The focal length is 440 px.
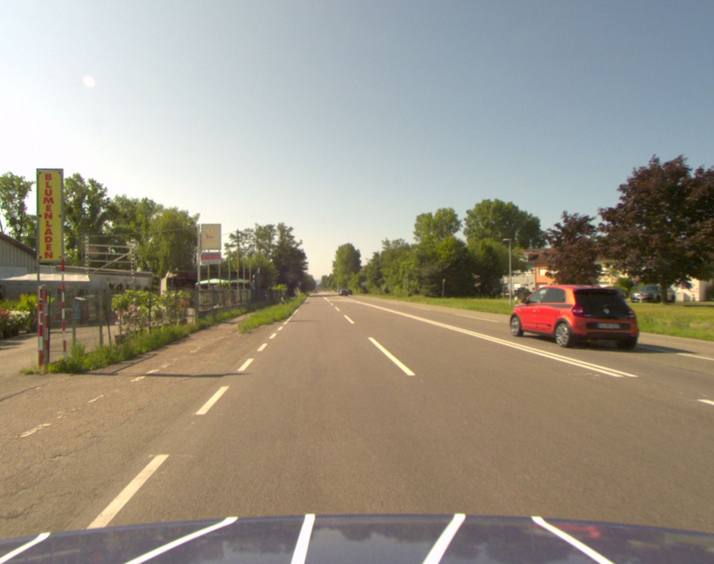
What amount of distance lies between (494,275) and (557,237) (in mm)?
18167

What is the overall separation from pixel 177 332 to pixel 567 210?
47.7 m

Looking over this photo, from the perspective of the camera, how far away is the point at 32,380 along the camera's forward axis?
8.61 meters

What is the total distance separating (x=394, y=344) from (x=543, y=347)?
382 centimetres

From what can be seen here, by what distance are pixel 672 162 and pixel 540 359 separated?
101 ft

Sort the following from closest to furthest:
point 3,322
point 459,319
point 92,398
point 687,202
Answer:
point 92,398 → point 3,322 → point 459,319 → point 687,202

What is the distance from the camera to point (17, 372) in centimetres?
948

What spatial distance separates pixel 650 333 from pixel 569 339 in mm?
2001

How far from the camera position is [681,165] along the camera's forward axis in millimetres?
31345

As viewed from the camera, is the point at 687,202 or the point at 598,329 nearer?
the point at 598,329

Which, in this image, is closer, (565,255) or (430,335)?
(430,335)

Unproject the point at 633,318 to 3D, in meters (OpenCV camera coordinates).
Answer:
(5.18, 0.72, 9.10)

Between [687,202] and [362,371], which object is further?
[687,202]

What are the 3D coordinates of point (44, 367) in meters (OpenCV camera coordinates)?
(-6.97, 1.91, 9.06)

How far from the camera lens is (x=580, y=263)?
148ft

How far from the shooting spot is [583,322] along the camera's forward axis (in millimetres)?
10419

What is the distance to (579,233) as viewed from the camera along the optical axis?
5115 centimetres

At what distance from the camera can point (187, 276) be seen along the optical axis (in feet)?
169

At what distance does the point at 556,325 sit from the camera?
1145 cm

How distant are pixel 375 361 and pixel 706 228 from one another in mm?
28982

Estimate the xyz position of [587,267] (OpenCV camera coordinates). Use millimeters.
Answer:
(21483, -1280, 45036)

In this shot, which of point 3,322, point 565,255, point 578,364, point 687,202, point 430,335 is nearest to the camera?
point 578,364

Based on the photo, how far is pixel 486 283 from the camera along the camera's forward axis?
2826 inches
